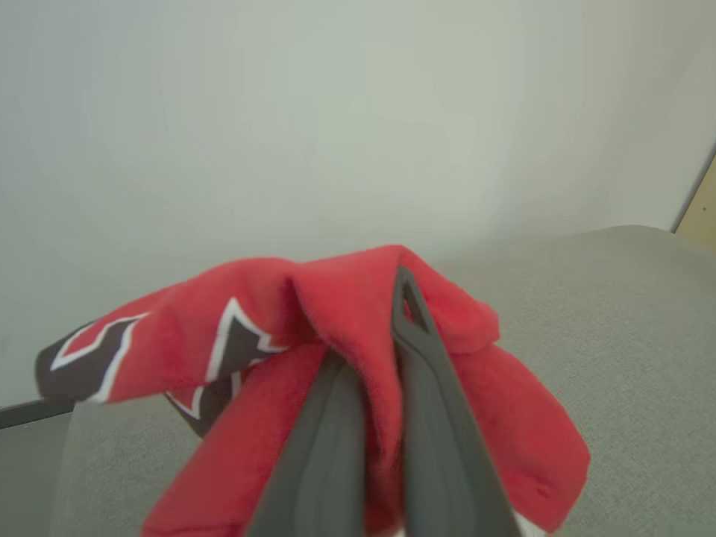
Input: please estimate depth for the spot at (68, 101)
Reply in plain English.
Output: About 50.6 cm.
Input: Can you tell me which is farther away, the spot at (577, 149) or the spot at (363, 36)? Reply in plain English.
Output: The spot at (577, 149) lies farther out.
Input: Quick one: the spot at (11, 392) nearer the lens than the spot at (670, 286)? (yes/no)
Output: no
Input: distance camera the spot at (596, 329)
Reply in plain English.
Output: 44.1 cm.
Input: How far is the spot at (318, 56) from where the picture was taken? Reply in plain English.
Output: The camera is 58.5 cm from the spot at (318, 56).
